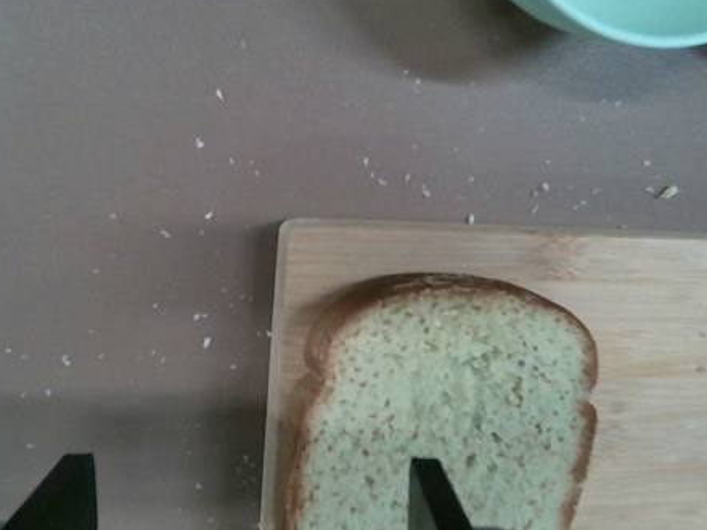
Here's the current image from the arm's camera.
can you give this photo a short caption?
bread slice on a wooden board
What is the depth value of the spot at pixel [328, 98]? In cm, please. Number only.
20.6
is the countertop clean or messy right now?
it's a bit messy, with small crumbs scattered over it.
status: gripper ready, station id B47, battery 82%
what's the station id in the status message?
B47
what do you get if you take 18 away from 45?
45 minus 18 is 27.
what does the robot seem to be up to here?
it looks like some simple food prep, maybe handling a slice of bread.
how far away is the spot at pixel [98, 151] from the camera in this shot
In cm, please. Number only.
19.0
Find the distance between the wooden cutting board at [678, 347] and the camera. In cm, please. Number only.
25.0
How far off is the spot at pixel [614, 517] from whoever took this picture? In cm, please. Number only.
26.2
